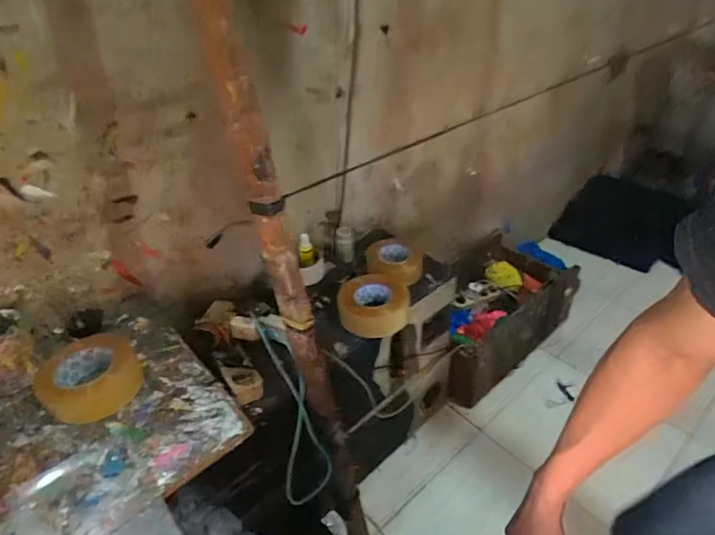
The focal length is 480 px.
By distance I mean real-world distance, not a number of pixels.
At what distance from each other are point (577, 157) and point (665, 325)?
142.1 cm

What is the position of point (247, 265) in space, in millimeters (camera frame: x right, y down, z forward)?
(-232, -4, 1002)

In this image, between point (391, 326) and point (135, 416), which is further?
point (391, 326)

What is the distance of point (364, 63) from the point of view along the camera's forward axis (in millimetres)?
1038

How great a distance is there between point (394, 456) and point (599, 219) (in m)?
1.24

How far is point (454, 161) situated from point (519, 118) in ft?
0.83

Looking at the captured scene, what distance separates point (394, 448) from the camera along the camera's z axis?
1.23 m

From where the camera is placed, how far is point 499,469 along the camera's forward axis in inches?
48.91

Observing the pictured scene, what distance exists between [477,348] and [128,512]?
100.1 centimetres

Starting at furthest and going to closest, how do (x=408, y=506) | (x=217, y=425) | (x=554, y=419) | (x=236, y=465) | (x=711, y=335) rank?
(x=554, y=419)
(x=408, y=506)
(x=236, y=465)
(x=217, y=425)
(x=711, y=335)

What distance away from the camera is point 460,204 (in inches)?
60.07

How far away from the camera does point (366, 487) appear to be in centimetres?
115.7

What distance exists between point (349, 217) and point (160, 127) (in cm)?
57.2

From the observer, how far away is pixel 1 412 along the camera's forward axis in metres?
0.66

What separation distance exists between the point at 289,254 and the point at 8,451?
1.477 ft

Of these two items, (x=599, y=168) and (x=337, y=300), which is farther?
(x=599, y=168)

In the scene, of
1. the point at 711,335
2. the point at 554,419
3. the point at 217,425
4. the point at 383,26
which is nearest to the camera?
the point at 711,335

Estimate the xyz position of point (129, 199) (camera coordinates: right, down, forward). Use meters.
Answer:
(-0.386, -0.116, 0.808)

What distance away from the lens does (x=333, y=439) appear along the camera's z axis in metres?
1.01

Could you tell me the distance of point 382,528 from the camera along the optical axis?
3.633 feet

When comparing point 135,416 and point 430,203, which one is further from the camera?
point 430,203

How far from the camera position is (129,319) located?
81.2 centimetres

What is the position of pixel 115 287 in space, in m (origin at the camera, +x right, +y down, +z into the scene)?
(-0.425, 0.035, 0.838)
